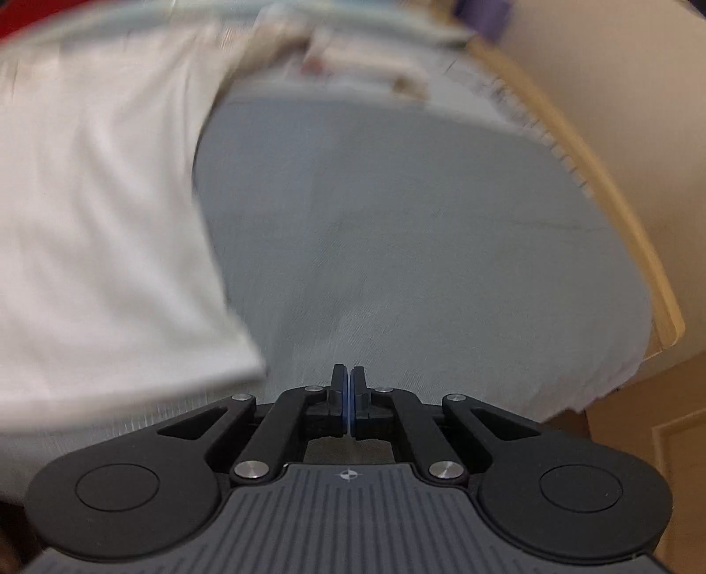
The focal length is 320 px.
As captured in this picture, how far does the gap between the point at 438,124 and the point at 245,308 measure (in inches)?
13.70

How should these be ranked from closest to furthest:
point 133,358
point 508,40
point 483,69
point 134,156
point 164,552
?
point 164,552
point 133,358
point 134,156
point 483,69
point 508,40

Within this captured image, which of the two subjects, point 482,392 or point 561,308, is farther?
point 561,308

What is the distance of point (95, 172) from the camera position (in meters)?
0.203

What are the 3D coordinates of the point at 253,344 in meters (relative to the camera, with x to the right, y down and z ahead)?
(-0.053, 0.026, 0.180)

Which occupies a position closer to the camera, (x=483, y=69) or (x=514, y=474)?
(x=514, y=474)

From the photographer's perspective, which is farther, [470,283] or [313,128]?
[313,128]

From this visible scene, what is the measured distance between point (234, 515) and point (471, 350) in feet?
0.672

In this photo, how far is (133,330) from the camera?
0.530 feet

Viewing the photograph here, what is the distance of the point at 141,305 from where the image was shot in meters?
0.170

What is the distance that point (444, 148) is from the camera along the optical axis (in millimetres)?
348

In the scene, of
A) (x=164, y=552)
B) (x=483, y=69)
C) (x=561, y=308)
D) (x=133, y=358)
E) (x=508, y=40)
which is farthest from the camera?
(x=508, y=40)

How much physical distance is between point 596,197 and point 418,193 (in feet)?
1.346

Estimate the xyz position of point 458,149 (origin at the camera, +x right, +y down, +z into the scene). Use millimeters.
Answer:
(133, -177, 357)

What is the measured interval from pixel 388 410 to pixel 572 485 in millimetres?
58

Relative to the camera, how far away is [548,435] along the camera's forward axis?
62mm

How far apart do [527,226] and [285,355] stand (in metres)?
0.291

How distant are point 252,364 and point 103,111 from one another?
12.80 inches

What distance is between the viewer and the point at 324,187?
258 mm

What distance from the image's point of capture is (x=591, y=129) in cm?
69.2

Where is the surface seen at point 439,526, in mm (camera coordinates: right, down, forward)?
(15, 37, 42)

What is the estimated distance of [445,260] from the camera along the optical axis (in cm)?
25.5

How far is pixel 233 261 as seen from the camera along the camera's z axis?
0.203 meters
